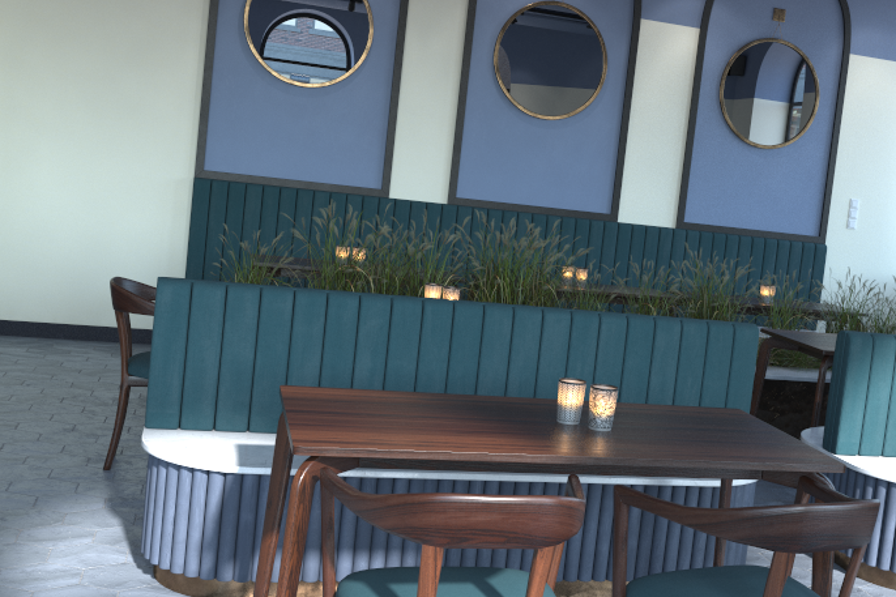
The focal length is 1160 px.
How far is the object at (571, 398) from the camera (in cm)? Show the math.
Edges: (573, 378), (567, 425)
Actual size ~ 13.3 cm
Size in the image = sqrt((573 - 567)**2 + (425 - 378)**2) = 47 px
Depth = focal length * actual size / size in the image = 1160 * 13.3 / 47 = 328.3 cm
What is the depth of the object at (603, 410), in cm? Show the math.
Edges: (605, 384), (599, 431)
Actual size ~ 13.0 cm
Size in the image = sqrt((605 - 599)**2 + (431 - 384)**2) = 47 px
Depth = focal length * actual size / size in the image = 1160 * 13.0 / 47 = 320.9 cm
